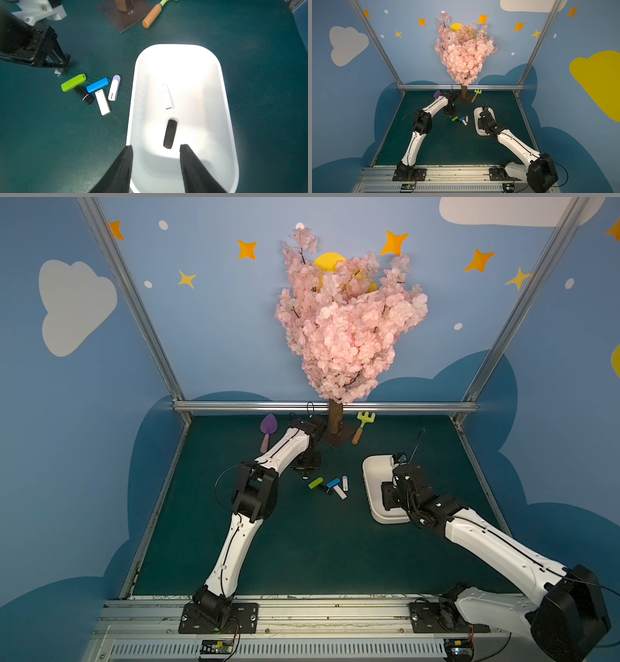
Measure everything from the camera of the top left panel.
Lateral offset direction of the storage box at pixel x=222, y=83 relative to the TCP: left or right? Right
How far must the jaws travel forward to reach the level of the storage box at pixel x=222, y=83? 127 millimeters
